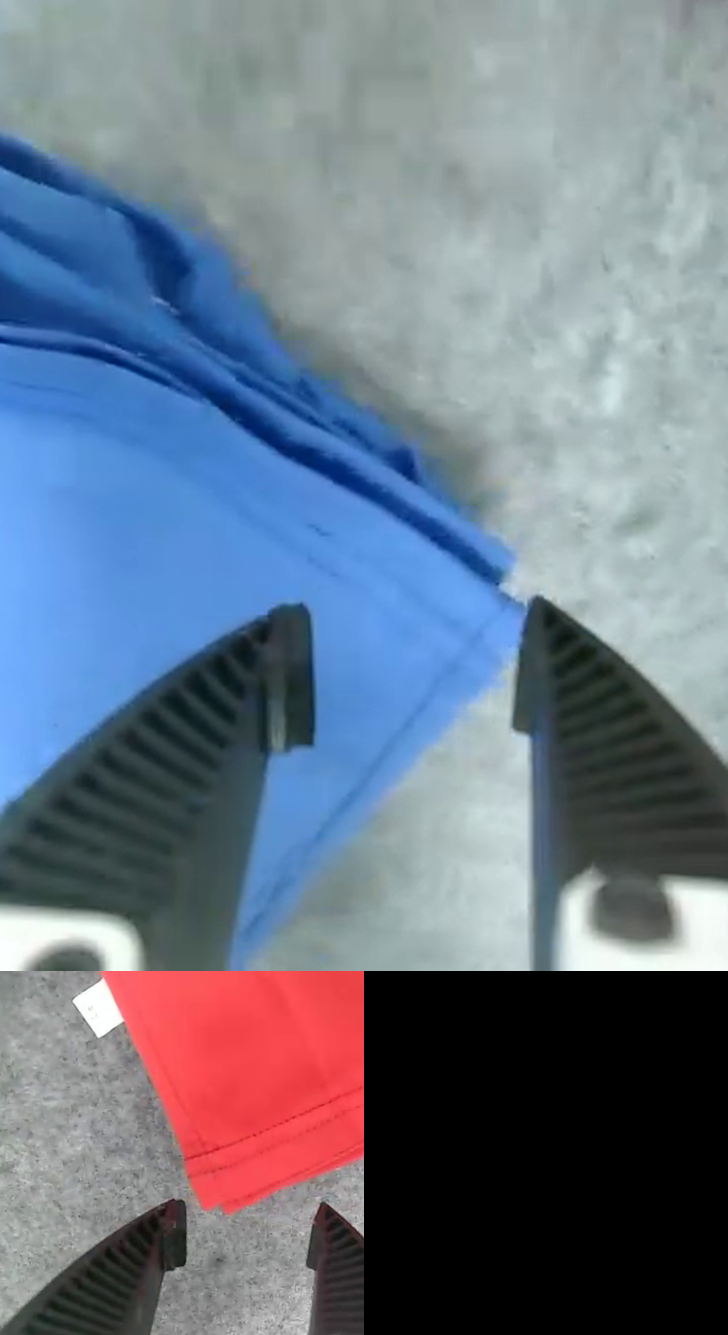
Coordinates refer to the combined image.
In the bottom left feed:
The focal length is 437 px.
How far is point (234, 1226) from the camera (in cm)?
18.4
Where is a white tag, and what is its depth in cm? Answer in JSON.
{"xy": [98, 1008], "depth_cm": 13.9}
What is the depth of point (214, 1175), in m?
0.14
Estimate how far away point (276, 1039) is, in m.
0.14
